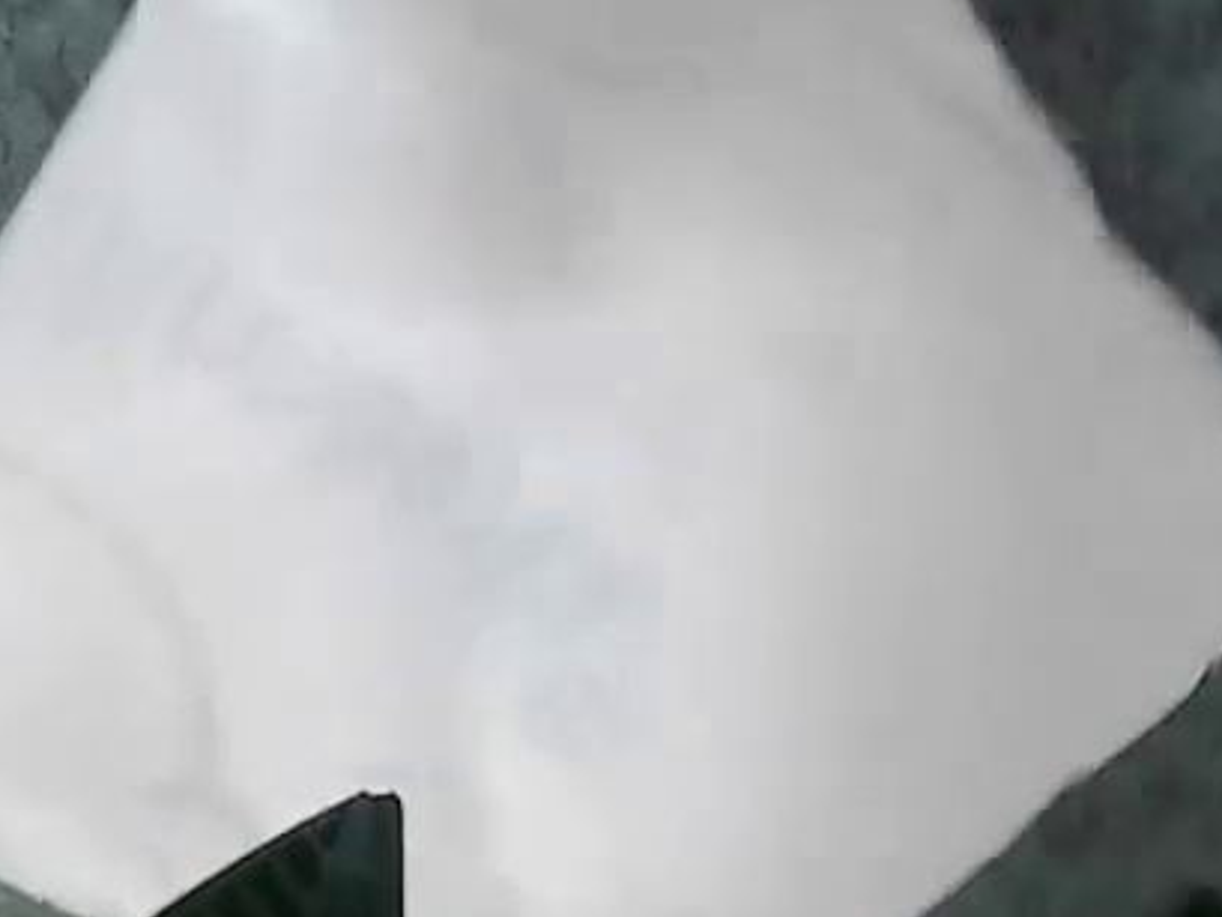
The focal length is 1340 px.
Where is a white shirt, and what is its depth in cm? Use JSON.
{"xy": [533, 563], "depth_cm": 19.5}
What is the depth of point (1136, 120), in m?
0.17
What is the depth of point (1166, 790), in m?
0.21
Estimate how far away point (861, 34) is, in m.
0.17
